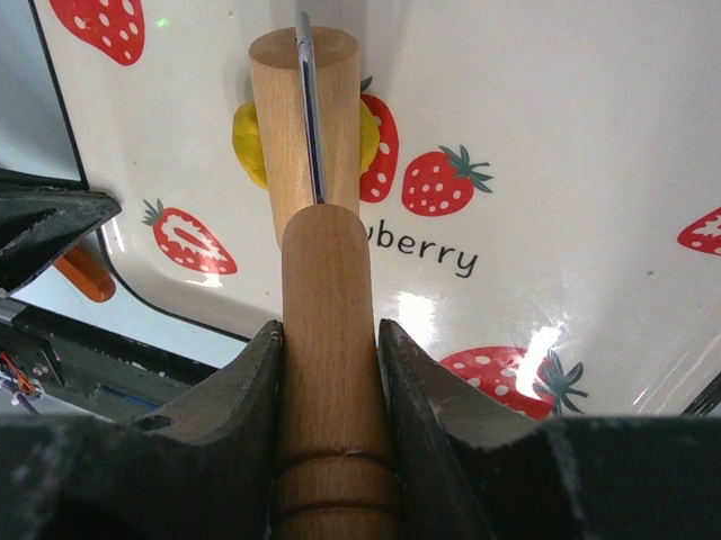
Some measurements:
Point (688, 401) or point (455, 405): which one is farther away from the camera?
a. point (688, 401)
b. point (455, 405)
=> a
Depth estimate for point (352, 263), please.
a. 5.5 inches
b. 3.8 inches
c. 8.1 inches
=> a
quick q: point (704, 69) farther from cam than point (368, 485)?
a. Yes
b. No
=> a
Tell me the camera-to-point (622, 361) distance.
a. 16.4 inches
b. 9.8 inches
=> b
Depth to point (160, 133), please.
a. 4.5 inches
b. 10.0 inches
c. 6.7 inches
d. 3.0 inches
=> b
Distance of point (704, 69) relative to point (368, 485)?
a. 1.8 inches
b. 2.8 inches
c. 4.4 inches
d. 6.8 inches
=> d
